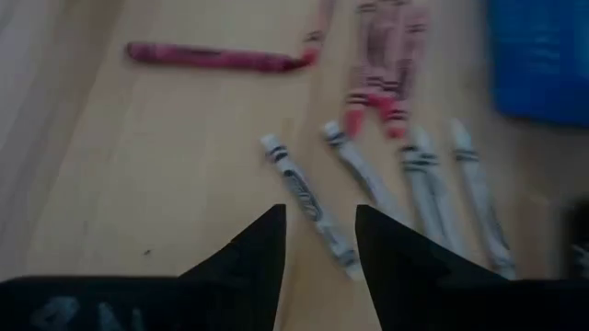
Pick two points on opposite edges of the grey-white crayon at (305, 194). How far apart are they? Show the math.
Physical span ≈ 8.6 cm
Edge pixels: (266, 135), (361, 278)
Span in the image = √((361 - 266)² + (278 - 135)²) = 172 px
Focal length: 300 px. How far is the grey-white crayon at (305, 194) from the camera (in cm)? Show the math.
Distance = focal length × physical span / span in the image = 300 × 8.6 / 172 = 15.0 cm
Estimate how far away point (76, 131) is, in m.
0.142
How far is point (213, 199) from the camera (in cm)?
14.4
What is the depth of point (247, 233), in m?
0.080
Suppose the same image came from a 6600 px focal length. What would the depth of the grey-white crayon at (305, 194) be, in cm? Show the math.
Distance = focal length × physical span / span in the image = 6600 × 8.6 / 172 = 330.0 cm
